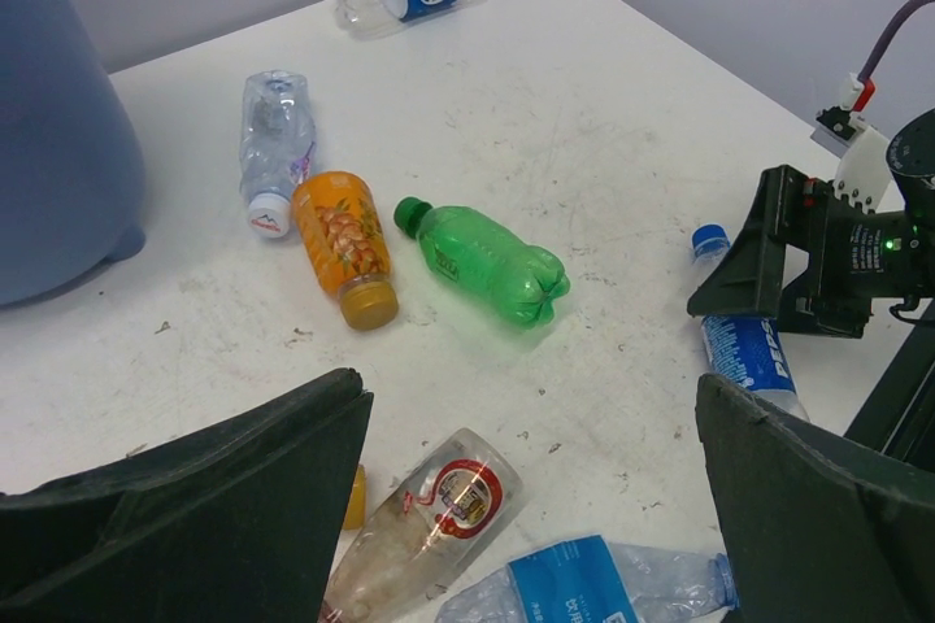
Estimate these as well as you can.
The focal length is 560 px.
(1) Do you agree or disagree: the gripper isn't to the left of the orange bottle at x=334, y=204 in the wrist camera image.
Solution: agree
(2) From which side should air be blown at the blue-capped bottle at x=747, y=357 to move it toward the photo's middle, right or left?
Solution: right
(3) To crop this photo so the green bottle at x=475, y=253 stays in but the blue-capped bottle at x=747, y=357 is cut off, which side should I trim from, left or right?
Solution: right
